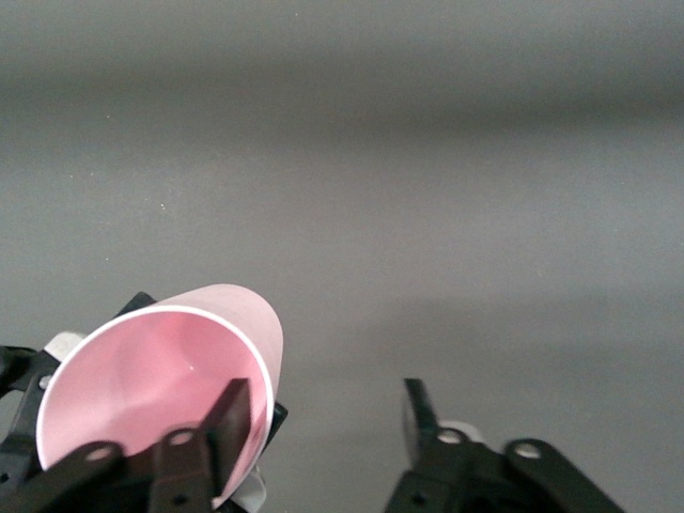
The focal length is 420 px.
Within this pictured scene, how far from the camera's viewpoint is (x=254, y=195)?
1.402 feet

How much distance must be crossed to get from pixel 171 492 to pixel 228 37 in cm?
43.9

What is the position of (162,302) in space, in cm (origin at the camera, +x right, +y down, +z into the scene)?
(-7.3, 1.8, 16.6)

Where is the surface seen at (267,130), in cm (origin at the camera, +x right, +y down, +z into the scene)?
(-7.9, -13.0, 42.3)

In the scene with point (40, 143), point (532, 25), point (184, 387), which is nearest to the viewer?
point (184, 387)

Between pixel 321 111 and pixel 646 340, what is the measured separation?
1.330ft

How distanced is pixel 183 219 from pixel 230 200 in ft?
0.177

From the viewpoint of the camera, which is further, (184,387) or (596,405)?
(596,405)

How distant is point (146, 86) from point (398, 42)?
26.2 centimetres

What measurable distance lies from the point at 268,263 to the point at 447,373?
0.218 meters

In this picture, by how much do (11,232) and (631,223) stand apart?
0.648 metres

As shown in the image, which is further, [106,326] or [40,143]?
[40,143]

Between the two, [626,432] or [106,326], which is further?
[626,432]

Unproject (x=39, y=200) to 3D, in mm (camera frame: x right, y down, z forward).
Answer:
(-327, -62, 438)

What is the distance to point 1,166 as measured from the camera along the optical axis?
0.438 m

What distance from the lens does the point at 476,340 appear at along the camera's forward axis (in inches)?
16.76

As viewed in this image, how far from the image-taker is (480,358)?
1.399 feet

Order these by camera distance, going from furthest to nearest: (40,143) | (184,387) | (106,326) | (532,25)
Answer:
(40,143)
(532,25)
(184,387)
(106,326)

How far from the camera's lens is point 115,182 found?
1.420ft

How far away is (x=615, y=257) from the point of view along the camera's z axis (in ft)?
1.362

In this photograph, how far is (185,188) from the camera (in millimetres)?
430

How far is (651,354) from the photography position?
419 millimetres

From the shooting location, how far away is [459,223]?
0.420m
